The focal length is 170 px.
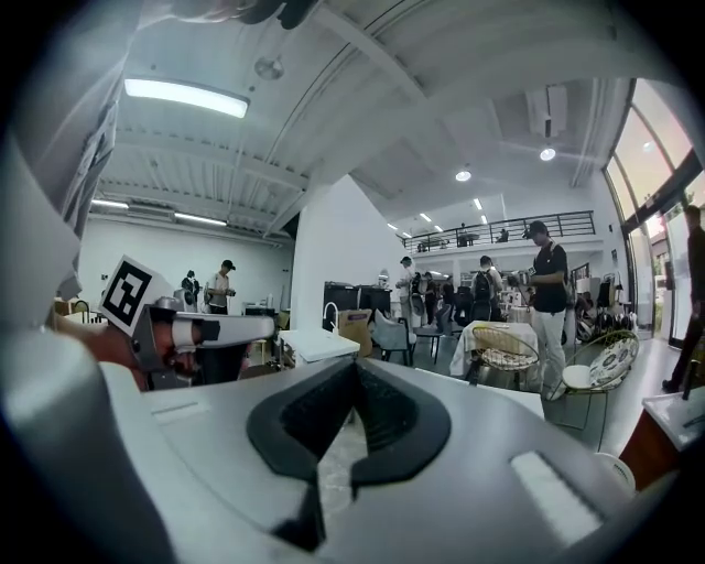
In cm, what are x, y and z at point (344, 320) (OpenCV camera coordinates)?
(-15.4, 53.0, 204.8)

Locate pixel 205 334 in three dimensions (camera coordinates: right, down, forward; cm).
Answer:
(-14.6, 5.5, 12.3)

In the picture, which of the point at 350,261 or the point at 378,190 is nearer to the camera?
the point at 350,261

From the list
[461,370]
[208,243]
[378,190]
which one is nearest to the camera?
[461,370]

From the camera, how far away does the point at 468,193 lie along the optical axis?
5.496 meters

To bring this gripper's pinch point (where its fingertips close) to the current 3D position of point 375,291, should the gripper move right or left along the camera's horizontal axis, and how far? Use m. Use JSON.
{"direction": "right", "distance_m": 0.330}

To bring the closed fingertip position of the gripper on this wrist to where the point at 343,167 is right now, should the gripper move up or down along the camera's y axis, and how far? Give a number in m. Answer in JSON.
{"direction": "up", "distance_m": 1.334}

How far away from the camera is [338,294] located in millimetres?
2272

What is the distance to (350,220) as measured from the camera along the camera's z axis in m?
3.199

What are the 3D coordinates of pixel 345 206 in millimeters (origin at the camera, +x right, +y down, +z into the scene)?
(-221, -1412, 3125)

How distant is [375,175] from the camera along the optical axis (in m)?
6.064

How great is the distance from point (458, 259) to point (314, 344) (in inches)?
243.30

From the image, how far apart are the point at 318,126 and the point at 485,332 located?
2463mm

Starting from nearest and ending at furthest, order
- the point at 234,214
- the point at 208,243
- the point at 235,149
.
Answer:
the point at 235,149
the point at 234,214
the point at 208,243

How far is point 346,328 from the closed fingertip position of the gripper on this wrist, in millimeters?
2048

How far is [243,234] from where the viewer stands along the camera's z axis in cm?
413.6

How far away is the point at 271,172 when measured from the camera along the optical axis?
1.883m

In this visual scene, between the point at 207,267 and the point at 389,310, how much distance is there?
468.6 centimetres

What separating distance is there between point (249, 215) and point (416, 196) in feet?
21.644

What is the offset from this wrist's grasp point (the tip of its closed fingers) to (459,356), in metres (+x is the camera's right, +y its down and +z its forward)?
(0.933, 0.650, 1.161)

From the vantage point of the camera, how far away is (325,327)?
216.7 centimetres

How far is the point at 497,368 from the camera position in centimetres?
84.6

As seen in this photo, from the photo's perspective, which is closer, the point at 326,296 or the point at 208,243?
the point at 326,296

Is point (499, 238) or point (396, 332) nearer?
point (396, 332)

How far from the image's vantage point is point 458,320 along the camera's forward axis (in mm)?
3240

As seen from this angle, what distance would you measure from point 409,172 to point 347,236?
4.688 meters

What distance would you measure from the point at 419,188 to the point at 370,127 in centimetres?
639.5
